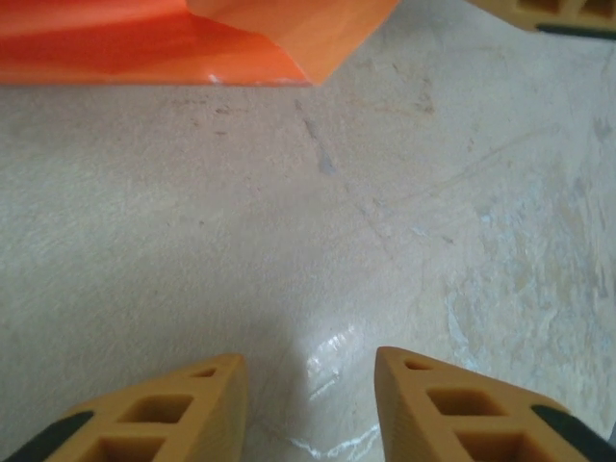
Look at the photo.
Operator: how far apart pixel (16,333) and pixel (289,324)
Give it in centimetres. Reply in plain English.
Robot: 6.2 cm or so.
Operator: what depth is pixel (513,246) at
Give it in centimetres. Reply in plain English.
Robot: Close to 16.4 cm.
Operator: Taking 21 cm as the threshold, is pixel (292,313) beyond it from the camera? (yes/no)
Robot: no
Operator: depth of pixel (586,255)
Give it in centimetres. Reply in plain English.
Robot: Roughly 19.5 cm from the viewpoint.
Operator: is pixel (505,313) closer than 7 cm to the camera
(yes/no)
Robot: no
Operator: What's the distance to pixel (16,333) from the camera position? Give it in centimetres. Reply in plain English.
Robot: Roughly 7.5 cm.
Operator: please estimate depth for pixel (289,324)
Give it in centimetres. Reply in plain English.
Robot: Close to 10.5 cm.
